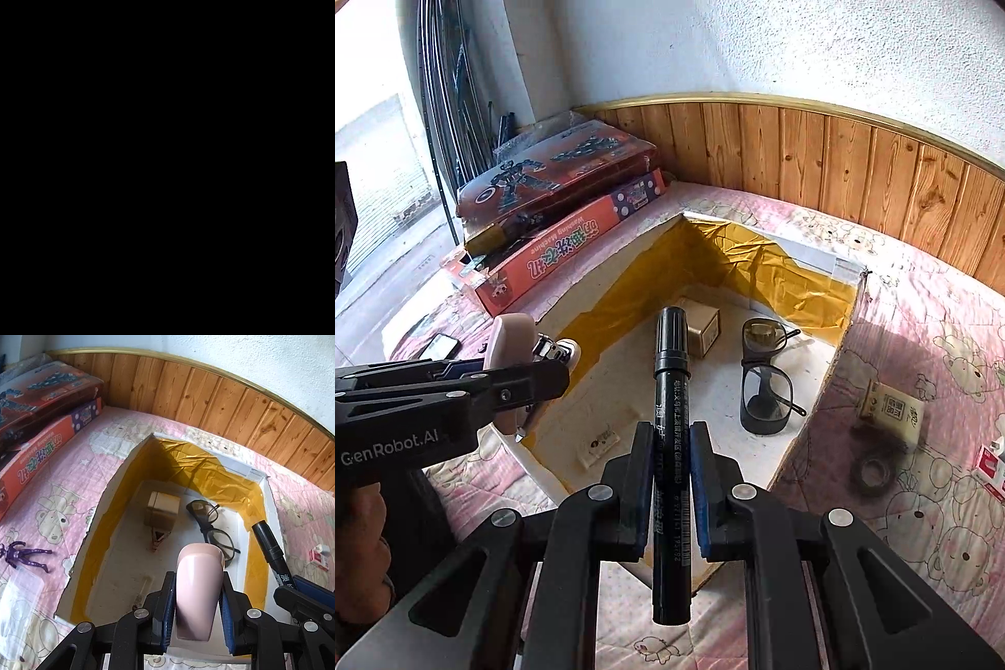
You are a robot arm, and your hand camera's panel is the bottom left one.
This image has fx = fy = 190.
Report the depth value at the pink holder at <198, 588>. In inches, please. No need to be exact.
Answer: About 3 in
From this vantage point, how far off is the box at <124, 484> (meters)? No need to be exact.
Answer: About 0.26 m
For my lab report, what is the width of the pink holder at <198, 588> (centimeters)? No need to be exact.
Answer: About 2 cm
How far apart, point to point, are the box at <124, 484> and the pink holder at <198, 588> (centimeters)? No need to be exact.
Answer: About 22 cm
